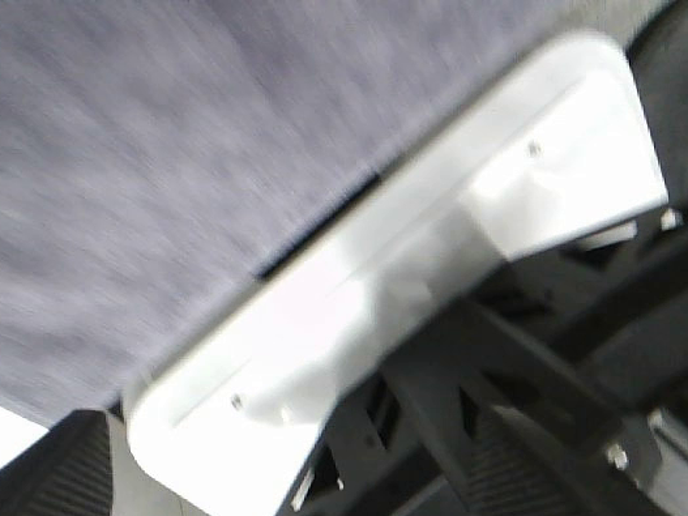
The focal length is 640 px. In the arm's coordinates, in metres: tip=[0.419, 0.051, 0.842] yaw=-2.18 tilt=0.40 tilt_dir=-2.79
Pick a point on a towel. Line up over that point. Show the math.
Towel: at (139, 157)
Going straight down, the gripper lands at: (179, 208)
Error right in the image ≈ -0.011 m
Error up in the image ≈ 0.018 m
Image right, in the arm's axes = (cos(yaw), sin(yaw)) = (cos(-2.18), sin(-2.18)) = (-0.572, -0.820)
Image up, in the arm's axes = (-sin(yaw), cos(yaw)) = (0.820, -0.572)
Move = error right × image right + error up × image up = -0.011 × (-0.572, -0.820) + 0.018 × (0.820, -0.572) = (0.021, -0.001) m
New position = tip + move = (0.419, 0.051) + (0.021, -0.001) = (0.440, 0.050) m
Distance to move = √(0.021² + (-0.001)²) = 0.021 m
Lined up to begin with (within 0.02 m)? 0.021 ≥ 0.02, so no
